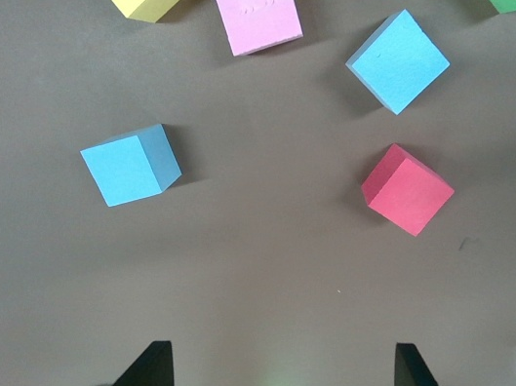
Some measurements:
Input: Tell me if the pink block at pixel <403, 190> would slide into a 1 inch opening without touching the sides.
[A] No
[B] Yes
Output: [A]
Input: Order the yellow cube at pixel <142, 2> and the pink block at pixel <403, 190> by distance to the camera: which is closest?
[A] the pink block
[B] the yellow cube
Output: [B]
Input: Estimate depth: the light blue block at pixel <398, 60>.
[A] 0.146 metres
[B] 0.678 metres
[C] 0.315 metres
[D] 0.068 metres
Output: [C]
